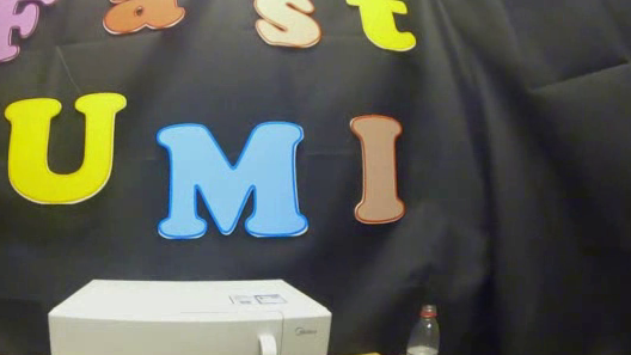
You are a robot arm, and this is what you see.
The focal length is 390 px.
From the viewpoint of this photo, pixel <410, 84> is forty-three inches away.
Measured from the camera, the farther of pixel <268, 62> and pixel <72, 215> is pixel <268, 62>.
The z-distance from the camera to pixel <265, 197> is thirty-five inches.
The camera sees pixel <159, 128> at a depth of thirty-four inches.
In this image, the depth of pixel <486, 72> is roughly forty-three inches.
